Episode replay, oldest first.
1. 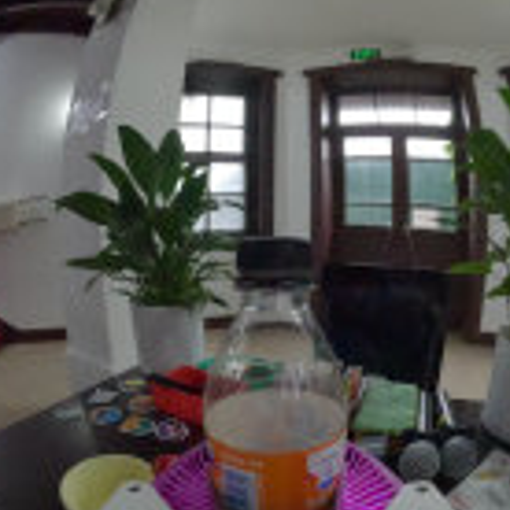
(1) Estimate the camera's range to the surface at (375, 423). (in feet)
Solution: 1.2 feet
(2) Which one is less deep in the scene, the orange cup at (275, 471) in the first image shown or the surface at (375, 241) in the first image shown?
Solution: The orange cup at (275, 471) in the first image shown
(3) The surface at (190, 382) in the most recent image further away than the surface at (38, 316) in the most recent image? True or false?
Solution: False
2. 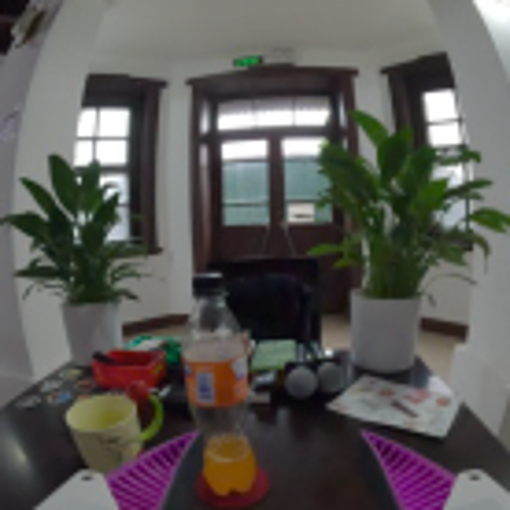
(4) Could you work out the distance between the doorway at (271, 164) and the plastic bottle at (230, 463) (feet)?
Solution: 11.7 feet
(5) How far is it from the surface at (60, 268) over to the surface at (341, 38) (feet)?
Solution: 11.5 feet
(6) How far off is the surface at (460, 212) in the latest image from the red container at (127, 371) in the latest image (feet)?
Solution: 10.4 feet
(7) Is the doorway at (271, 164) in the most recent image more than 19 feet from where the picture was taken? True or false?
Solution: False
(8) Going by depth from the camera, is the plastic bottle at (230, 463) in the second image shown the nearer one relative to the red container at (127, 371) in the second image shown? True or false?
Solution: True
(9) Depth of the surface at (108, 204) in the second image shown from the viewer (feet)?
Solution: 2.3 feet
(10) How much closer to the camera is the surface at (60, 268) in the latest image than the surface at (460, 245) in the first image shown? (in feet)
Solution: 7.2 feet
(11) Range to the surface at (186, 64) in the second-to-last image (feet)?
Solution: 9.6 feet
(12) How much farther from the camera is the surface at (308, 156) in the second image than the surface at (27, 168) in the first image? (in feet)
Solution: 3.5 feet
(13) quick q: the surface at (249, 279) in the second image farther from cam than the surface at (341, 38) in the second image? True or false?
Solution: False
